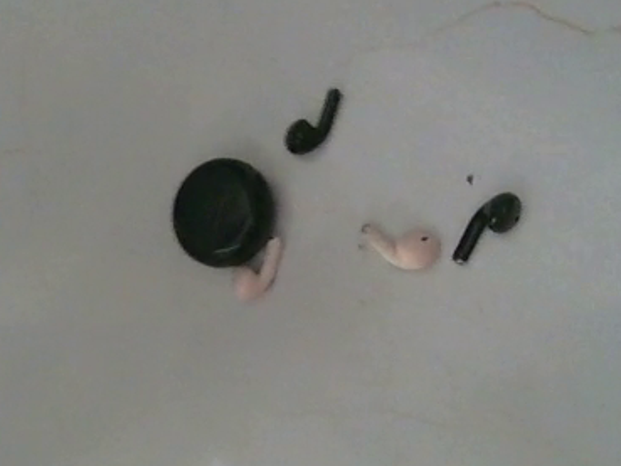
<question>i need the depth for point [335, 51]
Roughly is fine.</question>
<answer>12 in or so.</answer>
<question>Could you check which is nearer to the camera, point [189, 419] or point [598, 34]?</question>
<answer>The closer one is point [598, 34].</answer>
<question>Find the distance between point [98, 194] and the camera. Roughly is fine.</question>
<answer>Somewhere near 13 in.</answer>
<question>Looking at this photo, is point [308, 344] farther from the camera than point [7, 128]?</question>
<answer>no</answer>
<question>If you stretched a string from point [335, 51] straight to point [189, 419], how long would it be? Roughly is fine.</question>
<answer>approx 7 in</answer>
